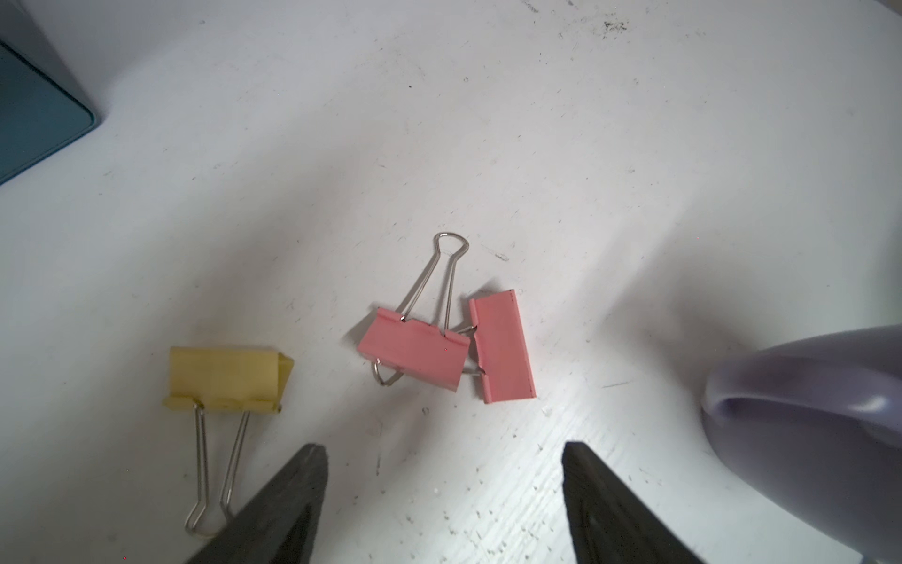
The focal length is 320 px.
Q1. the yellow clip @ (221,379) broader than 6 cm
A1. No

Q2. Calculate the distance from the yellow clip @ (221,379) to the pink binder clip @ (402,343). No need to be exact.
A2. 9 cm

